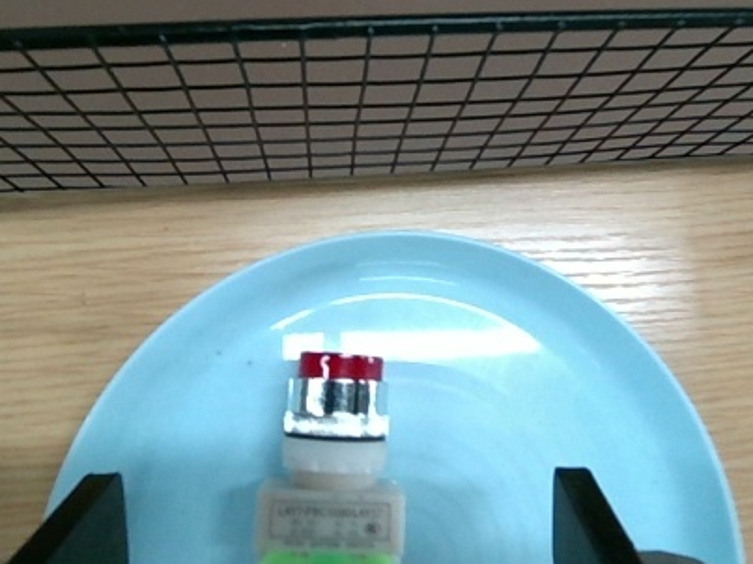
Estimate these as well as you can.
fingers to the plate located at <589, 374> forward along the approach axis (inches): 2
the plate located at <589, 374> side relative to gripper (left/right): right
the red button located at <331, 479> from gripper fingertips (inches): 1
